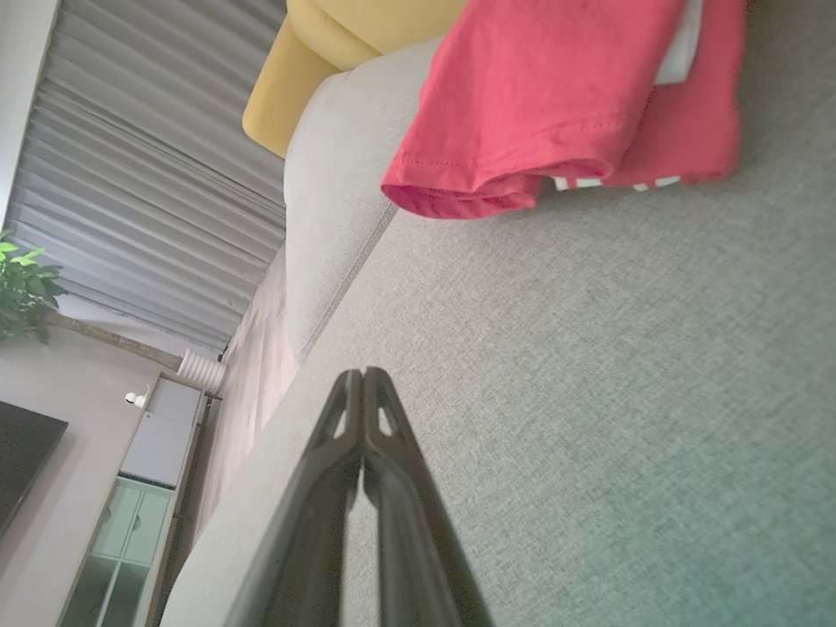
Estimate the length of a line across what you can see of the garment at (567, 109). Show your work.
Actual size ≈ 12.8 cm
Opposite edges: (418, 109), (737, 109)
Size in the image = 737 - 418 = 319 px
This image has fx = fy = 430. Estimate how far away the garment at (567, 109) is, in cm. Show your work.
Depth = focal length · actual size / size in the image = 430 · 12.8 / 319 = 17.3 cm
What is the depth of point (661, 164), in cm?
14.0
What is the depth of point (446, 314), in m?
0.239
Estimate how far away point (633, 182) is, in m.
0.148
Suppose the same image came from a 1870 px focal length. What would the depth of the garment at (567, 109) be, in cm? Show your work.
Depth = focal length · actual size / size in the image = 1870 · 12.8 / 319 = 75.0 cm
